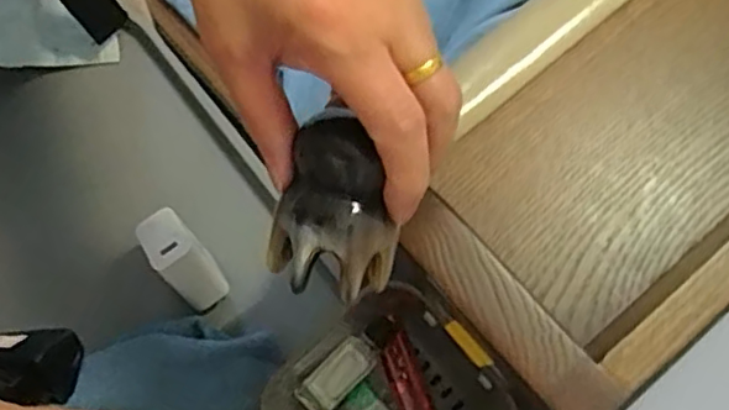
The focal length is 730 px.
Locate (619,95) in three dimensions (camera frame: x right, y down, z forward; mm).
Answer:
(129, -55, 372)

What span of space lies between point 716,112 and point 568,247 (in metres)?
0.103

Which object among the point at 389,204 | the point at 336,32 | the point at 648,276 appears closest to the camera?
the point at 336,32

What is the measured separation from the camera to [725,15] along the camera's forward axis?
1.258 feet

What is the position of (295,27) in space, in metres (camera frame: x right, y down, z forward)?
(-0.022, -0.056, 0.232)

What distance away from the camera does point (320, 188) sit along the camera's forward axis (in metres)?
0.263

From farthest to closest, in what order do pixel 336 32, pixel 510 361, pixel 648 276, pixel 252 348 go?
1. pixel 252 348
2. pixel 648 276
3. pixel 510 361
4. pixel 336 32

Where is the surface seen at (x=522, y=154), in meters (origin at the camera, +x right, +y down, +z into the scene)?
(0.079, -0.025, 0.366)

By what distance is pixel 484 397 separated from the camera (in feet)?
1.325

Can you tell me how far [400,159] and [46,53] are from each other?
1.380 ft

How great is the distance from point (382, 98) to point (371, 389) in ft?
0.733

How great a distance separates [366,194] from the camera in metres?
0.259

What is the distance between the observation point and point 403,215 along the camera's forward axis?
0.259m

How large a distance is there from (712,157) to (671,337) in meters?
0.120

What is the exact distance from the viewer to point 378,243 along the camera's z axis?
0.867 feet

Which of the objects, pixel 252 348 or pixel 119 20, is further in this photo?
pixel 119 20

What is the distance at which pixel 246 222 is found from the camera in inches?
21.84

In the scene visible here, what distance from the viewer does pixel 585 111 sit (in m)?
0.371

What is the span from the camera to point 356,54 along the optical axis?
0.230m

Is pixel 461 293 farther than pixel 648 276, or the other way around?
pixel 648 276

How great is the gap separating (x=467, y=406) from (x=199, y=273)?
0.191 metres

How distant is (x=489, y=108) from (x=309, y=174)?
0.476 ft

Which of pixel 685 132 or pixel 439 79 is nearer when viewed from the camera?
pixel 439 79
